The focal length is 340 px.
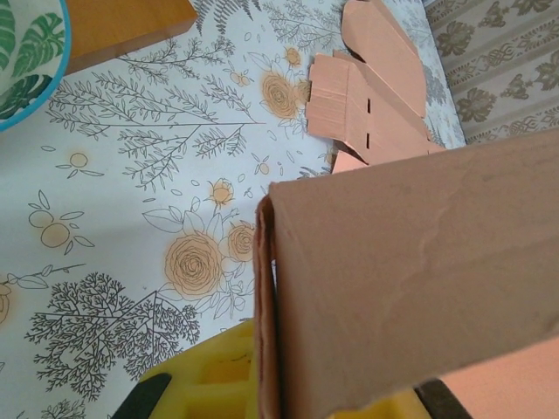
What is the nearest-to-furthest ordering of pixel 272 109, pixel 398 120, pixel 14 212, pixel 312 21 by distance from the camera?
1. pixel 14 212
2. pixel 272 109
3. pixel 312 21
4. pixel 398 120

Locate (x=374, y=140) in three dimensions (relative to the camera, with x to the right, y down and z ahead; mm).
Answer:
(101, -76, 374)

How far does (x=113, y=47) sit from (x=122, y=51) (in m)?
0.014

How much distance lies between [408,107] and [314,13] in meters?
0.185

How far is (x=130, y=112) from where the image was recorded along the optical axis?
0.209 metres

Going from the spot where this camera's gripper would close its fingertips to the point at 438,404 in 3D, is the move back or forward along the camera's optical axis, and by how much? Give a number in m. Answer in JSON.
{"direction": "back", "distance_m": 0.040}

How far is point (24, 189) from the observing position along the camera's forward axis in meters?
0.164

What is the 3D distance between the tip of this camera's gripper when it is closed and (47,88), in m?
0.128

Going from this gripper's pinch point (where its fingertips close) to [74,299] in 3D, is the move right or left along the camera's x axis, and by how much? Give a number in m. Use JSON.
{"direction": "left", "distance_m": 0.105}

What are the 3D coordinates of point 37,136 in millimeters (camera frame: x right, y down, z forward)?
(-126, -38, 172)

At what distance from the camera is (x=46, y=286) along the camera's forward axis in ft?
0.530

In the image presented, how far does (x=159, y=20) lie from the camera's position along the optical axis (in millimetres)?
217

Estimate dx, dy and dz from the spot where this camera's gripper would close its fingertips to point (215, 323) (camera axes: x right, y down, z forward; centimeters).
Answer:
(-4.5, 3.8, 12.2)

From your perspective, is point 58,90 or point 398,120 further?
point 398,120

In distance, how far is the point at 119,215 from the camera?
0.191 meters

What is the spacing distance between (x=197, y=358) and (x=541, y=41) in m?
0.755

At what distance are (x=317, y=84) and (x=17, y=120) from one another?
270mm

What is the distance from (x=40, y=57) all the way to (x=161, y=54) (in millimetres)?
105

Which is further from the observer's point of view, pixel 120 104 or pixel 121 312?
pixel 120 104

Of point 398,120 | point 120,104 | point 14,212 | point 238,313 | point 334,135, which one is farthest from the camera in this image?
point 398,120

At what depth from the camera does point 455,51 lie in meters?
0.675

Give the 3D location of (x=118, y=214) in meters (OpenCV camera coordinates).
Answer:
(-0.093, 0.002, 0.191)

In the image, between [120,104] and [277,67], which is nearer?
[120,104]

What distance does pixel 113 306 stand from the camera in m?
0.179

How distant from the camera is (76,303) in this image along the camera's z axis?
16.8 cm

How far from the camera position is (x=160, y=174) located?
21.3 centimetres

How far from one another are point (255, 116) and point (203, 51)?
0.204 feet
